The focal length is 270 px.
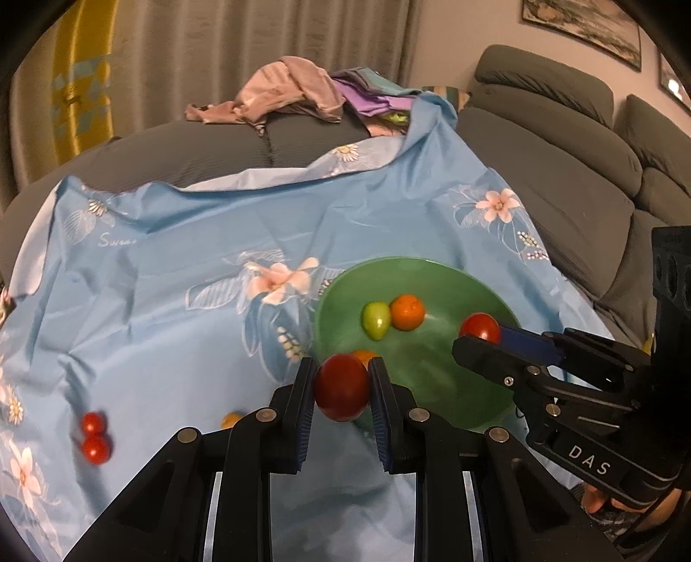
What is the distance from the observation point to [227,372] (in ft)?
0.83

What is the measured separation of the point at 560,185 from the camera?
0.50 m

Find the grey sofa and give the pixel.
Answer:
(561, 172)

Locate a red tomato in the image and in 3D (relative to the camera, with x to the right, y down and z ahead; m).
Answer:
[340,387], at (-0.001, 0.036, 0.101)

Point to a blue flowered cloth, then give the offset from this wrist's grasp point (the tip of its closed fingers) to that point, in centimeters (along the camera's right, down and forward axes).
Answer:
(172, 302), offset (-20.5, -2.7, 14.1)

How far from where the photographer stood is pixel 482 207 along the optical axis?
22.35 inches

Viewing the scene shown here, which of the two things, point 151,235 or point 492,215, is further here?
point 492,215

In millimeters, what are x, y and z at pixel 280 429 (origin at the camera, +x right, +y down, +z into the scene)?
(-20, 42, 74)

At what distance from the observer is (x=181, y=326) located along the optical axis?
0.897 feet

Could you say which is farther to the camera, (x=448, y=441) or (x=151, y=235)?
(x=151, y=235)

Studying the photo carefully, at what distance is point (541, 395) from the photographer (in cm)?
8.1

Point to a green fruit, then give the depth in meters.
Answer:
(375, 320), 0.290 meters

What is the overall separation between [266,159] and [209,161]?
13.3cm

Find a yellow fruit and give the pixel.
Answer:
[230,418]

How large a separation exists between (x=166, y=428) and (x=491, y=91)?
1214 mm

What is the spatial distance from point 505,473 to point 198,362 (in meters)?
0.29

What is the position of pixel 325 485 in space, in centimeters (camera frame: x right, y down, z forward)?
(-1.5, 15.3, 17.6)

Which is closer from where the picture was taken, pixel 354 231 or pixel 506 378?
pixel 506 378

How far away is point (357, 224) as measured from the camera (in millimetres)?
482

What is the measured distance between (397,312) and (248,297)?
175mm

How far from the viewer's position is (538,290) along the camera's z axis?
37.9 cm

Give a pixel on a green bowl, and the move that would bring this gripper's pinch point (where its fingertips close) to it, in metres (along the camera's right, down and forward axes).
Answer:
[454, 389], offset (0.118, 0.064, 0.125)

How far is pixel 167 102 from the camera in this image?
0.57 meters
